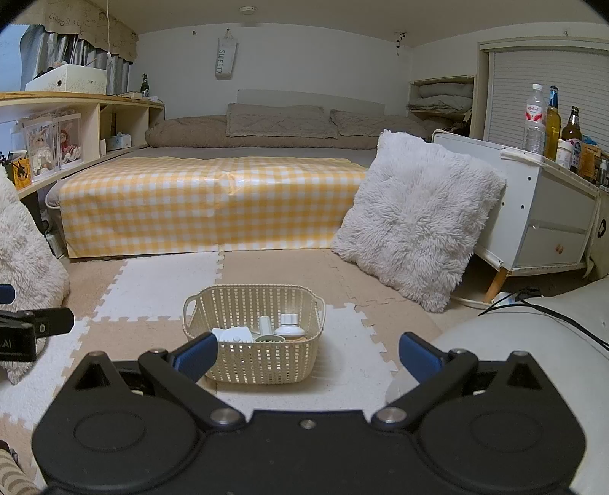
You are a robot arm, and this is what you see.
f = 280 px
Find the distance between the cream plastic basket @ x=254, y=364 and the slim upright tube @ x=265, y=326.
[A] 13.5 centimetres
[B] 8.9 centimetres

B

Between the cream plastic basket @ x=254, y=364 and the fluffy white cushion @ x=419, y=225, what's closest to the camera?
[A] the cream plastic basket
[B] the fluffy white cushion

A

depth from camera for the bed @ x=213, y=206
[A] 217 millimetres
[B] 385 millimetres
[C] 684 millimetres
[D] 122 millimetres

C

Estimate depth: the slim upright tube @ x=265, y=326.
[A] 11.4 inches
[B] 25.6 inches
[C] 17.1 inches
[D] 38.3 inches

C

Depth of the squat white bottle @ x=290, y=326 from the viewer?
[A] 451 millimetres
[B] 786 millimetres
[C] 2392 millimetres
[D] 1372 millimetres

A

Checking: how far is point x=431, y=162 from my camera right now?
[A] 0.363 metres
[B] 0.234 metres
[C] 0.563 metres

C

